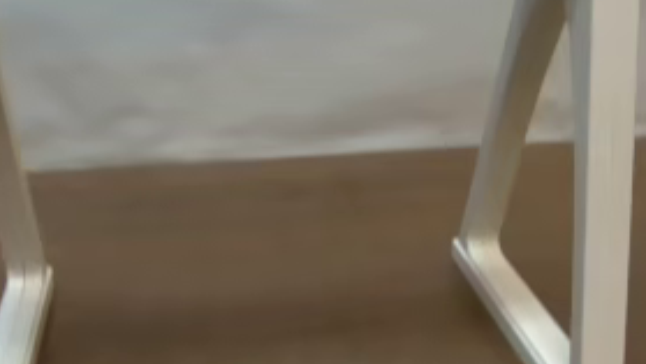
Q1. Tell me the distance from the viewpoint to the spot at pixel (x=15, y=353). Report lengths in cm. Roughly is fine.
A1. About 39 centimeters.

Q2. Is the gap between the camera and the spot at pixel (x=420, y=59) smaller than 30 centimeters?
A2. No

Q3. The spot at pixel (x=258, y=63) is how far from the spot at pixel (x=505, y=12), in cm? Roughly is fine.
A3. Looks like 21 centimeters.

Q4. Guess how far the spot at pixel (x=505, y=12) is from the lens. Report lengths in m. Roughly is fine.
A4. It's 0.66 meters away.

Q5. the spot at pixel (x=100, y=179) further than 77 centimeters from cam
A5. No

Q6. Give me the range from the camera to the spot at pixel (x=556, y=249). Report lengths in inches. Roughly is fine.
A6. It's about 21 inches away.

